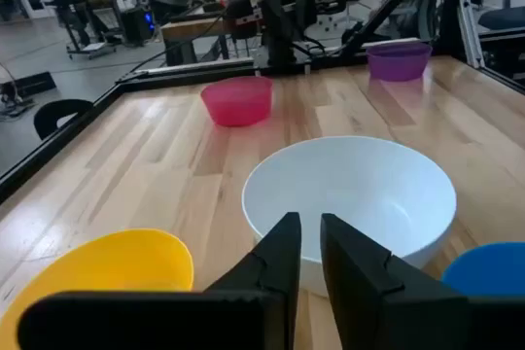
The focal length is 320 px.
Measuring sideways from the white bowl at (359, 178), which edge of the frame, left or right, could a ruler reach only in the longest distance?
Left

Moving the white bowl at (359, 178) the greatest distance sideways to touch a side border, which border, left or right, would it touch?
Left

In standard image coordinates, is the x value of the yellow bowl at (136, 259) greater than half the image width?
No

